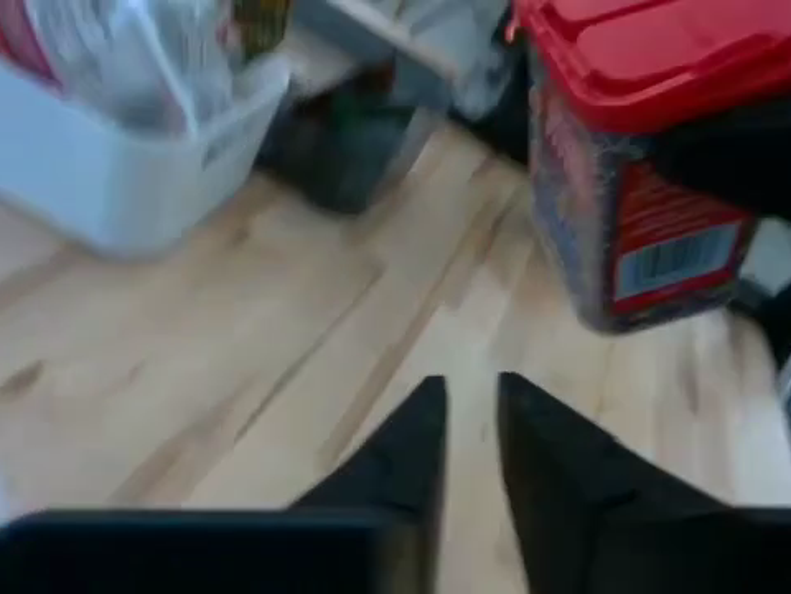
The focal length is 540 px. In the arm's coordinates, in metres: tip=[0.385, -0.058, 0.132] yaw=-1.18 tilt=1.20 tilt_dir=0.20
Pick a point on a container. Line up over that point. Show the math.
Container: pixel (646, 65)
Where the gripper would land: below the image
Gap right in the image ≈ 0.006 m
Gap up in the image ≈ 0.036 m
Image right, in the arm's axes = (cos(yaw), sin(yaw)) = (cos(-1.18), sin(-1.18)) = (0.381, -0.925)
Image up, in the arm's axes = (-sin(yaw), cos(yaw)) = (0.925, 0.381)
Move = gap right * image right + gap up * image up = 0.006 * (0.381, -0.925) + 0.036 * (0.925, 0.381) = (0.036, 0.008) m
Target = tip + move = (0.385, -0.058) + (0.036, 0.008) = (0.421, -0.050) m
Distance to move = sqrt(0.036^2 + 0.008^2) = 0.037 m
Lined up before moving (within 0.02 m)? 0.037 >= 0.02, so no
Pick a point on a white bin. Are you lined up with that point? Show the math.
White bin: pixel (119, 187)
Where the gripper would land: below the image
Gap right in the image ≈ -0.117 m
Gap up in the image ≈ 0.147 m
Image right, in the arm's axes = (cos(yaw), sin(yaw)) = (cos(-1.18), sin(-1.18)) = (0.381, -0.925)
Image up, in the arm's axes = (-sin(yaw), cos(yaw)) = (0.925, 0.381)
Move = gap right * image right + gap up * image up = -0.117 * (0.381, -0.925) + 0.147 * (0.925, 0.381) = (0.091, 0.164) m
Target = tip + move = (0.385, -0.058) + (0.091, 0.164) = (0.476, 0.106) m
Distance to move = sqrt(0.091^2 + 0.164^2) = 0.188 m
Lined up (within 0.02 m)? 0.188 >= 0.02, so no
